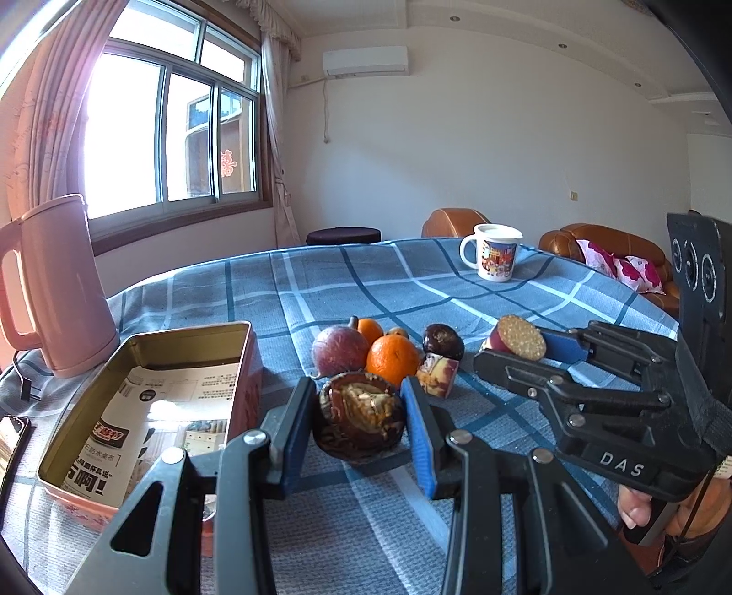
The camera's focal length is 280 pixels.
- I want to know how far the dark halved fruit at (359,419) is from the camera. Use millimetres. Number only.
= 98
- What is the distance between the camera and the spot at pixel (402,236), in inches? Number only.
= 99.6
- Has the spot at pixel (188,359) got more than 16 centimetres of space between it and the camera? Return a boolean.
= true
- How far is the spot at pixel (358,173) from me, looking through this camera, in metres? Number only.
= 2.344
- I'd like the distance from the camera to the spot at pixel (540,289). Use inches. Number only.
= 17.0
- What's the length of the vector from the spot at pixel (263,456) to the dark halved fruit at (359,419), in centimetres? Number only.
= 3.9
